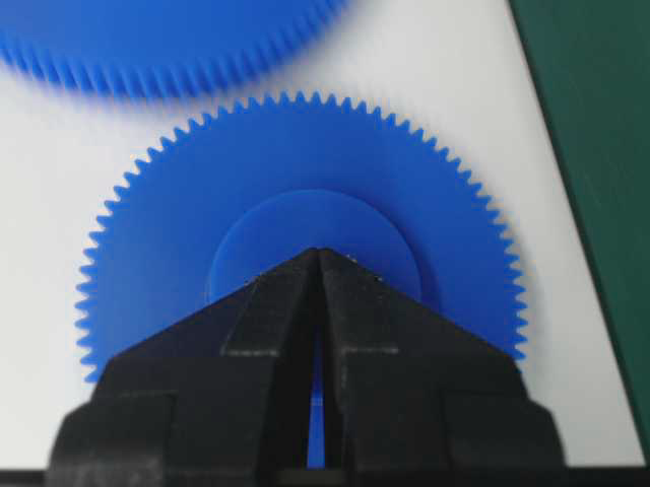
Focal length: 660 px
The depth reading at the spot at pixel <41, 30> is 0.20 metres.
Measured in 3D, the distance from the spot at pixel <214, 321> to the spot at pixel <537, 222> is 0.14 metres.
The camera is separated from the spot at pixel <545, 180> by 0.21 metres.
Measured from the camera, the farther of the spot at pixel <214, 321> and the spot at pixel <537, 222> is the spot at pixel <537, 222>.
